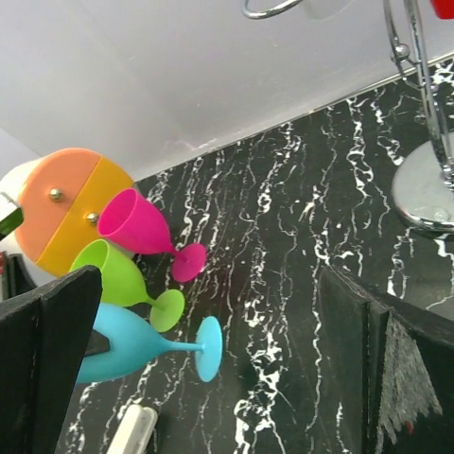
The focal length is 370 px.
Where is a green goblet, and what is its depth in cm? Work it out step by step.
Location: (125, 288)
Edges: (78, 253), (178, 321)
Apparent size = sqrt((178 - 78)^2 + (321 - 253)^2) = 121 px
Physical size ≈ 18.5 cm
Distance = focal length * physical size / apparent size = 370 * 18.5 / 121 = 56.6 cm
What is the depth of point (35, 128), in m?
0.866
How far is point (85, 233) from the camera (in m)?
0.645
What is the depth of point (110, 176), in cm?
67.7
